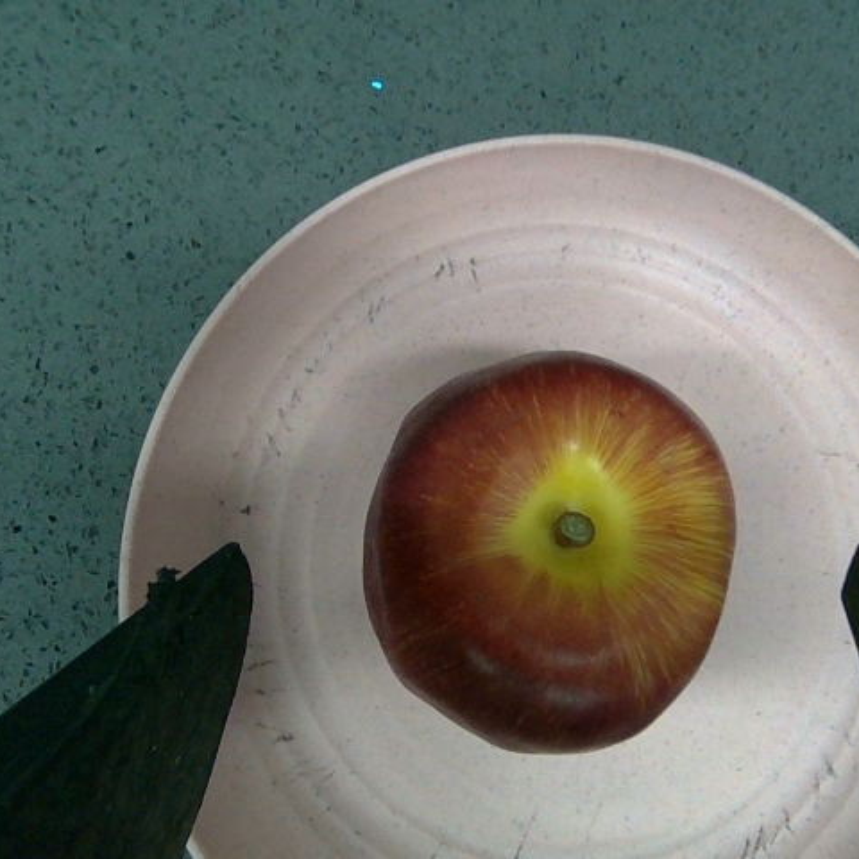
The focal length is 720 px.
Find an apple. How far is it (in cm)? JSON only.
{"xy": [550, 528], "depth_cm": 12.4}
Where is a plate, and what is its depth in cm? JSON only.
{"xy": [641, 255], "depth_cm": 20.8}
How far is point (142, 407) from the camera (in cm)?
19.4
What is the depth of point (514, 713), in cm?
11.9
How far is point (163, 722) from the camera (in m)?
0.077
